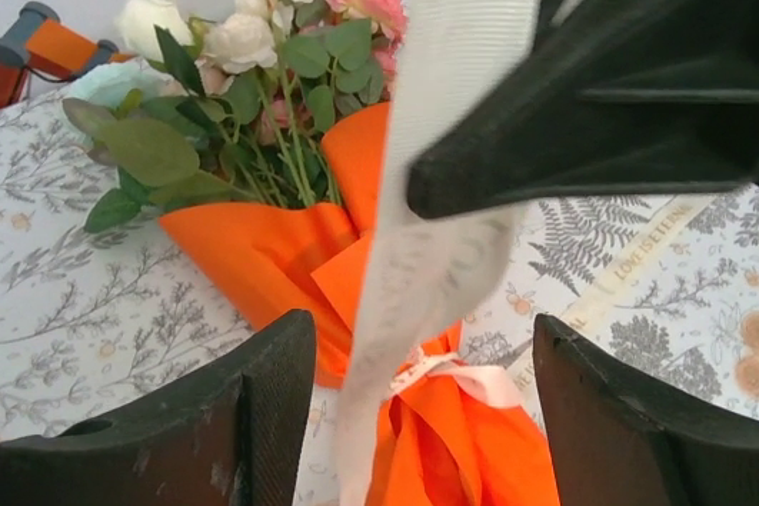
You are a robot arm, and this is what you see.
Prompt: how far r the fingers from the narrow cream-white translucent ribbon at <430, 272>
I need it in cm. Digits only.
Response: 2.7

